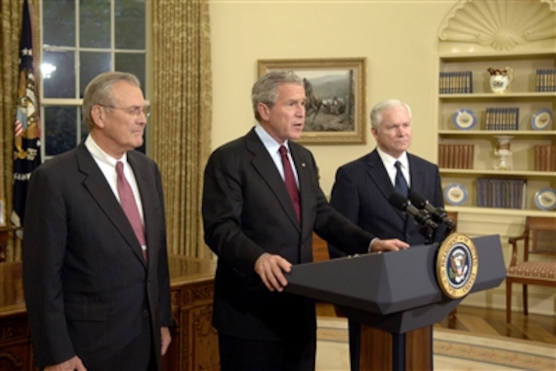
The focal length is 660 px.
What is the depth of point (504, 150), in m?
6.098
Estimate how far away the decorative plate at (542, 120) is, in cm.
600.0
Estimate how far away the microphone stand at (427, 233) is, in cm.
186.0
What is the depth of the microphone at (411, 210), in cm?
192.3
